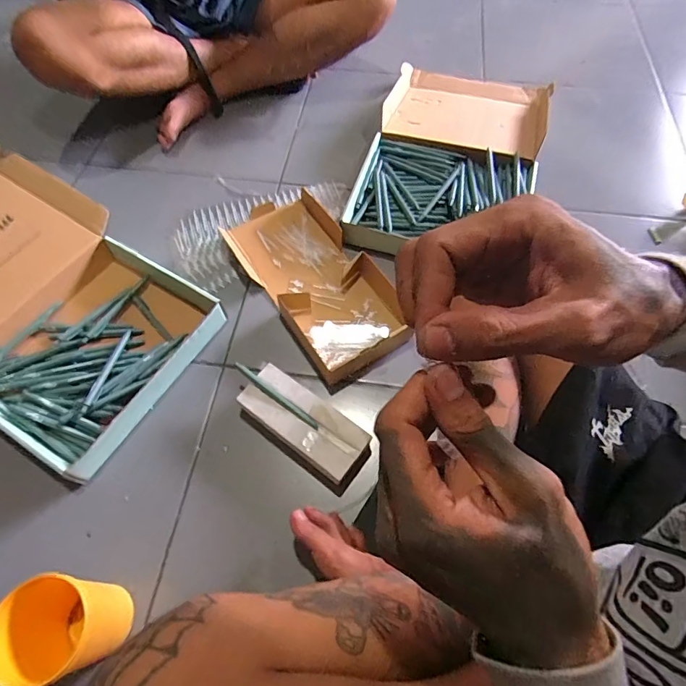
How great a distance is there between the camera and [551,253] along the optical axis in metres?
0.18

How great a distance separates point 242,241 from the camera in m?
0.75

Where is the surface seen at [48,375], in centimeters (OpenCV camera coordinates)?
(-42.3, 4.7, 61.6)

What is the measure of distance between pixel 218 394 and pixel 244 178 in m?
0.46

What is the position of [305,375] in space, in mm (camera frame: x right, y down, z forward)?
(-58, 49, 649)

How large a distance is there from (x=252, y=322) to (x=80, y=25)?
552 mm

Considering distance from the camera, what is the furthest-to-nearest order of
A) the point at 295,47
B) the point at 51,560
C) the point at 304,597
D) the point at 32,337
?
the point at 295,47 > the point at 32,337 > the point at 51,560 > the point at 304,597

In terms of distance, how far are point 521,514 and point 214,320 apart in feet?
1.81

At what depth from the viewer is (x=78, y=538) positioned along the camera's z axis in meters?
0.54

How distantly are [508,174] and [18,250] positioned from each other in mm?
837

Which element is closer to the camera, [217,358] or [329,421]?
[329,421]

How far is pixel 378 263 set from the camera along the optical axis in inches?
27.22

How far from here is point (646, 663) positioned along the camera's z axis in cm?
27.6

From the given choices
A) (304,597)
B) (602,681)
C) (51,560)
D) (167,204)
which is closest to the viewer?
(602,681)

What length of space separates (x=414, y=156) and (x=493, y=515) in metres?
0.77

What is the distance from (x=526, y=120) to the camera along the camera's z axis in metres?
0.92

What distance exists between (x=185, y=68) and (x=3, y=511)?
0.81m

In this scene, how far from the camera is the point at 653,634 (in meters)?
0.29

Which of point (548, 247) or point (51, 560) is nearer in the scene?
point (548, 247)

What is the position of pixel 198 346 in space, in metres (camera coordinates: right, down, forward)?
(-0.213, 0.005, 0.634)

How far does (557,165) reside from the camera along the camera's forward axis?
1.00 meters

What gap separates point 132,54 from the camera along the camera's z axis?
2.443 feet

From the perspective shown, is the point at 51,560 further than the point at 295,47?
No
